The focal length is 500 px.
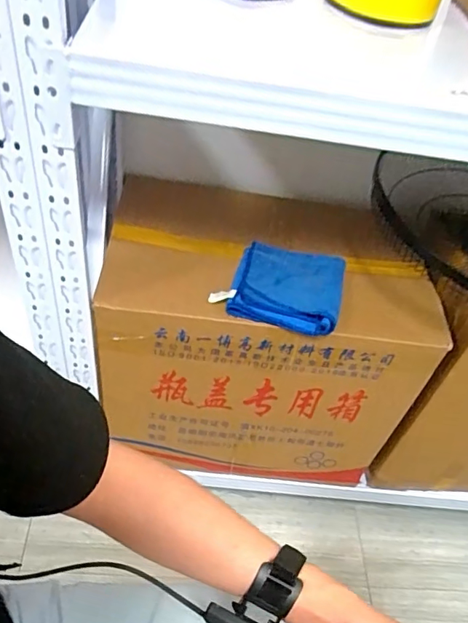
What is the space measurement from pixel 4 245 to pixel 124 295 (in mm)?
180

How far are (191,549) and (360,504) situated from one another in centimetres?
100.7

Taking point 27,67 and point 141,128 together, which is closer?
point 27,67

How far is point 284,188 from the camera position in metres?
1.13

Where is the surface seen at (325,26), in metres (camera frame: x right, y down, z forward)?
(0.122, -0.367, 0.854)

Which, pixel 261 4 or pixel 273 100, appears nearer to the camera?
pixel 273 100

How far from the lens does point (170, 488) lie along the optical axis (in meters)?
0.37

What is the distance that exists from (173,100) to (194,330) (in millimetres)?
327

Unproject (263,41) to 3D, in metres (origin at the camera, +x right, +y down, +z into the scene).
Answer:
(0.037, -0.375, 0.910)

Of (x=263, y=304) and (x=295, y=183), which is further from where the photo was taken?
(x=295, y=183)

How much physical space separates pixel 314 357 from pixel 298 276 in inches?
5.42

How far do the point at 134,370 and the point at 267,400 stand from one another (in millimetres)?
251

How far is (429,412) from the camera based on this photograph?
96.3 centimetres

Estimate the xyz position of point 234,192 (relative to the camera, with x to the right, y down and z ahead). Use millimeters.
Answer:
(-6, -214, 1167)

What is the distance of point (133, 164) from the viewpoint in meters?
1.19

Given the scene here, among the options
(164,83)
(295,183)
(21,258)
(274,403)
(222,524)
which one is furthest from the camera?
(295,183)

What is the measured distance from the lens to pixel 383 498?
1149mm

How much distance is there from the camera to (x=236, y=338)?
32.80 inches

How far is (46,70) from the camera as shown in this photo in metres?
0.61

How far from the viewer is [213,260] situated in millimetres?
932

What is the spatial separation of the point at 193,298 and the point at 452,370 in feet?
1.52

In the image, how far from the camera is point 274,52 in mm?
925

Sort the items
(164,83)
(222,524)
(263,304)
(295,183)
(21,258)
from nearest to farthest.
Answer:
(222,524), (164,83), (21,258), (263,304), (295,183)
